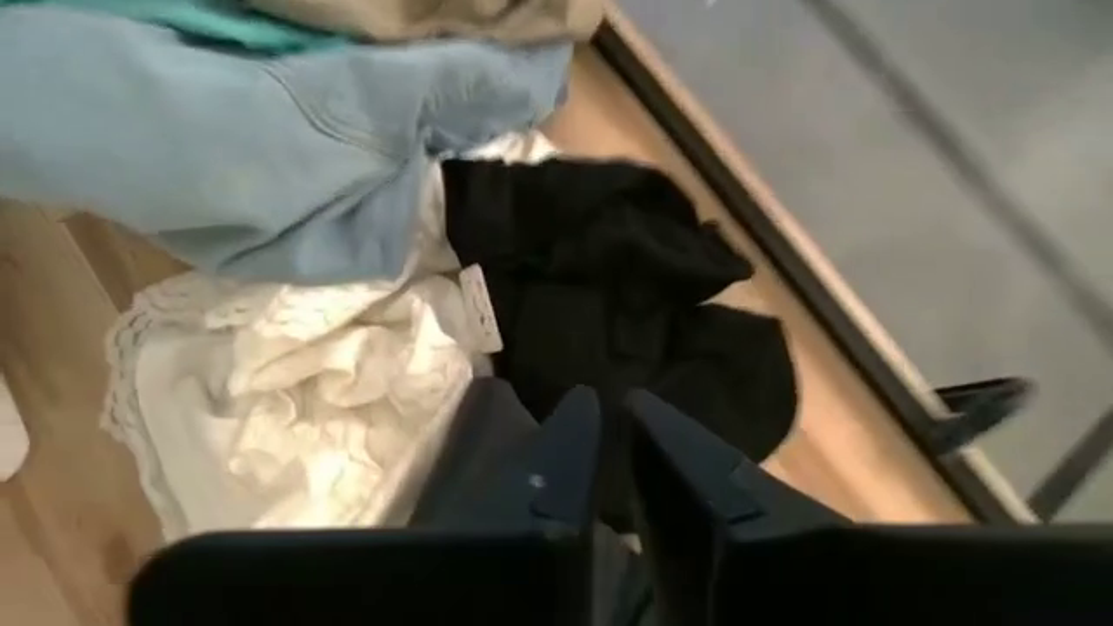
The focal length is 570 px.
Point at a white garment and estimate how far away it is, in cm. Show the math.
Pixel: (287, 388)
Edges: (138, 463), (472, 323)
Span in the image = √((472 - 138)² + (463 - 323)²) = 362 px
True span ≈ 21.7 cm
Distance from the camera = focal length · true span / span in the image = 570 · 21.7 / 362 = 34.2 cm
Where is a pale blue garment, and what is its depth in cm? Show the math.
Pixel: (253, 159)
Edges: (266, 278), (283, 58)
Span in the image = √((283 - 266)² + (278 - 58)²) = 221 px
True span ≈ 11.4 cm
Distance from the camera = focal length · true span / span in the image = 570 · 11.4 / 221 = 29.4 cm
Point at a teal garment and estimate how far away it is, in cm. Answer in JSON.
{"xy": [256, 28], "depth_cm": 29.7}
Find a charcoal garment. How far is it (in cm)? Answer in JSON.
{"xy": [597, 253], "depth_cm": 32.0}
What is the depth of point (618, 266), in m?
0.344
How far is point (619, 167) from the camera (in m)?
0.343
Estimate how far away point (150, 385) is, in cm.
32.5
